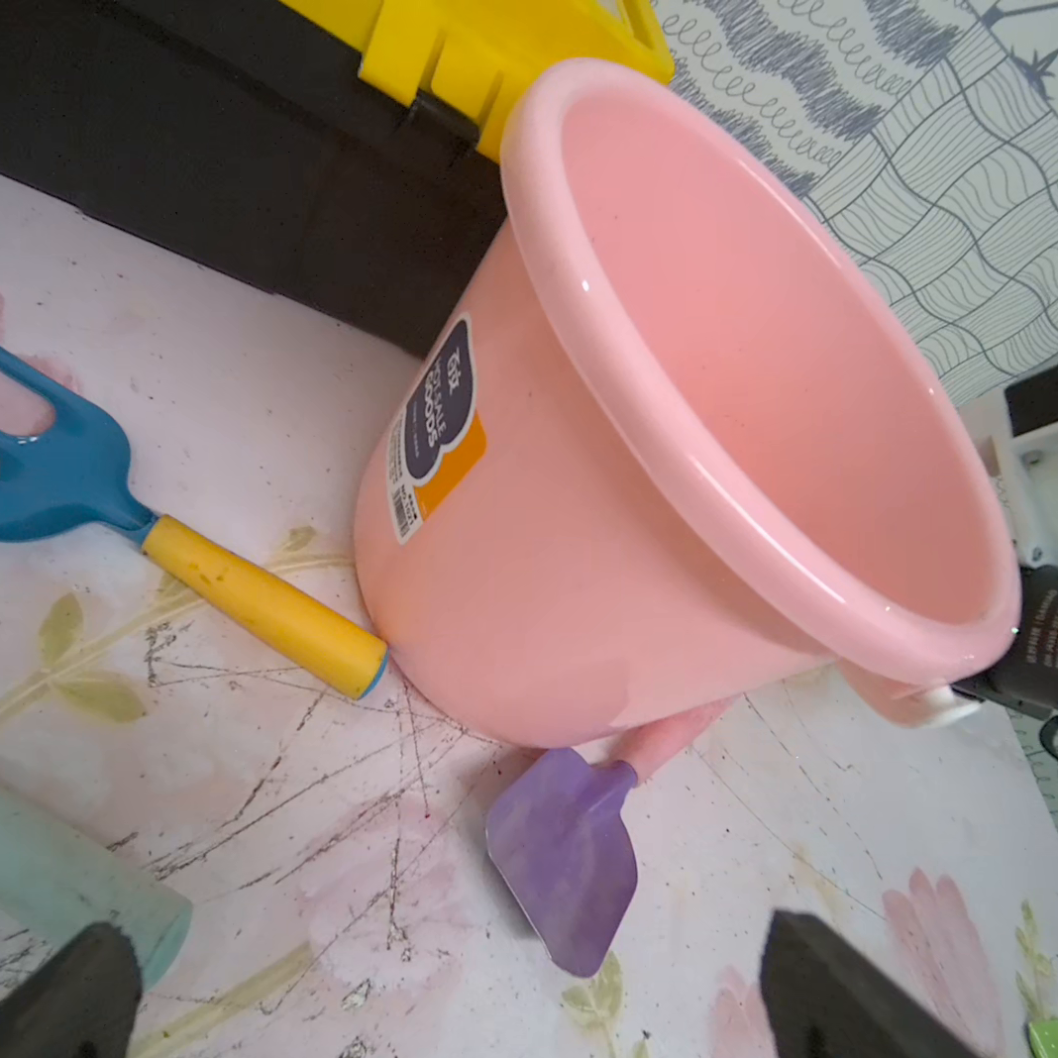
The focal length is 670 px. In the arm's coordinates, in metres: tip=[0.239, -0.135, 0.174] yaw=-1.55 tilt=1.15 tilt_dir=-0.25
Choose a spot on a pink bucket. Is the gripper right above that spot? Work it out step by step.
Pink bucket: pixel (677, 501)
Spot straight below the gripper: (193, 1020)
Error right in the picture ~ 0.045 m
Error up in the picture ~ 0.083 m
Picture right, in the arm's axes = (cos(yaw), sin(yaw)) = (cos(-1.55), sin(-1.55)) = (0.021, -1.000)
Picture up, in the arm's axes = (-sin(yaw), cos(yaw)) = (1.000, 0.021)
Move = error right * picture right + error up * picture up = 0.045 * (0.021, -1.000) + 0.083 * (1.000, 0.021) = (0.084, -0.043) m
New position = tip + move = (0.239, -0.135) + (0.084, -0.043) = (0.323, -0.178) m
Length of the move = sqrt(0.084**2 + (-0.043)**2) = 0.094 m
Lined up (within 0.02 m)? 0.094 >= 0.02, so no
